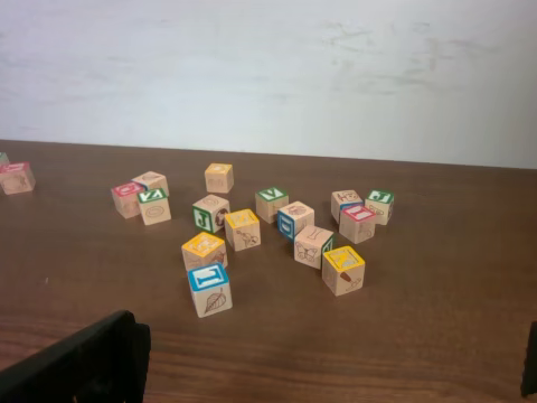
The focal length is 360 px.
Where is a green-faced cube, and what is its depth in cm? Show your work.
Location: (380, 199)
Opposite edges: (376, 223), (381, 190)
Apparent span = sqrt((381 - 376)^2 + (223 - 190)^2) = 33 px
True span ≈ 4.1 cm
Depth = focal length * true span / apparent span = 360 * 4.1 / 33 = 44.7 cm
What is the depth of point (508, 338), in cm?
30.2
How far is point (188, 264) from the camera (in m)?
0.348
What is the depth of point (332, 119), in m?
0.593
